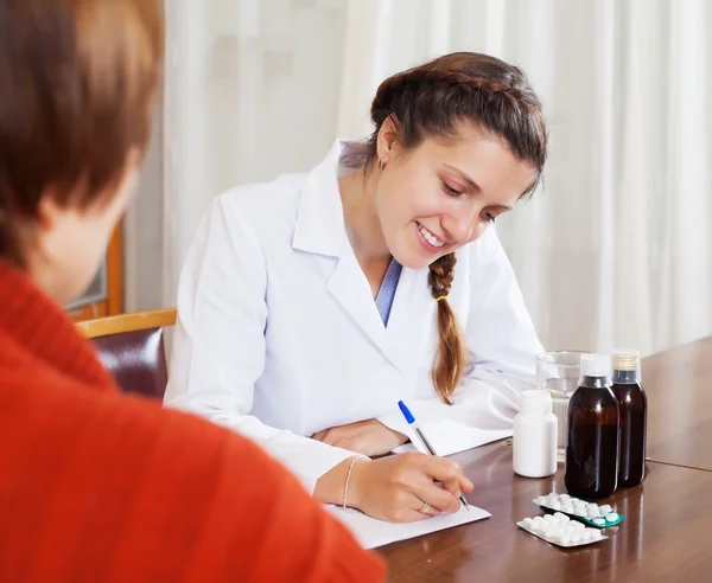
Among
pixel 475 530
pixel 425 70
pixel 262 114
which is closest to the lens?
pixel 475 530

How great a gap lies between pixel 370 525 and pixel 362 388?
511 millimetres

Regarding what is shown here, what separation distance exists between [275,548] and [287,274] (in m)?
1.17

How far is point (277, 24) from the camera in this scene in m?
3.09

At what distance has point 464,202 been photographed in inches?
58.9

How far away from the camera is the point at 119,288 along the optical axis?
3.55 metres

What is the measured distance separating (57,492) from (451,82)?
1.24 meters

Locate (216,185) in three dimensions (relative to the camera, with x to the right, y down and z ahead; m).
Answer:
(-0.48, -0.37, 3.28)

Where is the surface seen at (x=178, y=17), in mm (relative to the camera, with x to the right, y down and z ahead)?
(-595, -922, 3195)

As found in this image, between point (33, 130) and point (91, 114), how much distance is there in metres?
0.03

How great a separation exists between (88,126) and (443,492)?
2.55 ft

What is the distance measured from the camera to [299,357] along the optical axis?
157cm

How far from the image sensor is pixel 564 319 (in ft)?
9.00

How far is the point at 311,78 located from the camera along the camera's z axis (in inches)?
120

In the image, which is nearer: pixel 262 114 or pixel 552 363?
pixel 552 363

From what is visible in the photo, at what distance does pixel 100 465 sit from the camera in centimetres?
38

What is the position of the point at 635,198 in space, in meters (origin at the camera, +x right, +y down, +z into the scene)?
(0.76, -0.25, 2.57)

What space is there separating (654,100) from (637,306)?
56 cm

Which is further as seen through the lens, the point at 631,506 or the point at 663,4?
the point at 663,4

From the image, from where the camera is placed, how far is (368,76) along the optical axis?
112 inches

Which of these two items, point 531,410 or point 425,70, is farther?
point 425,70

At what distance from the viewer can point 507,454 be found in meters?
1.36

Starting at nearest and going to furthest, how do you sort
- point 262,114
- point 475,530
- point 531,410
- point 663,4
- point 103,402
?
point 103,402
point 475,530
point 531,410
point 663,4
point 262,114
